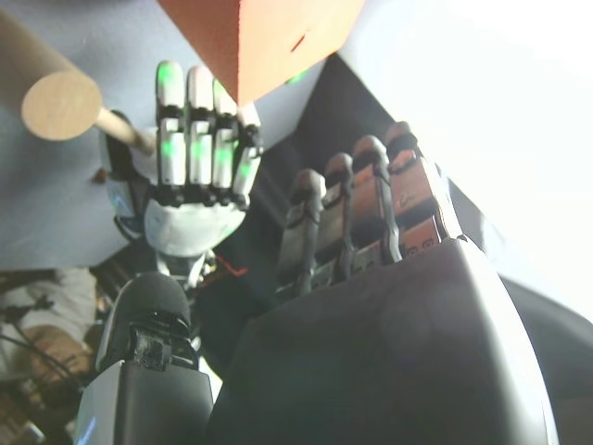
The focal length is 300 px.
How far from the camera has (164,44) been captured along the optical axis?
0.274 metres

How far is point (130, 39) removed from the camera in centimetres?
24.3

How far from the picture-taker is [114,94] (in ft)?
0.942

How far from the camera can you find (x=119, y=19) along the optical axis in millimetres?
221

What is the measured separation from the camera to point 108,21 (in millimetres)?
218

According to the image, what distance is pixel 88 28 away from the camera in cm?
21.0

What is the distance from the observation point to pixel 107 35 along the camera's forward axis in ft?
0.742

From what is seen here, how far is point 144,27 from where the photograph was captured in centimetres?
24.4
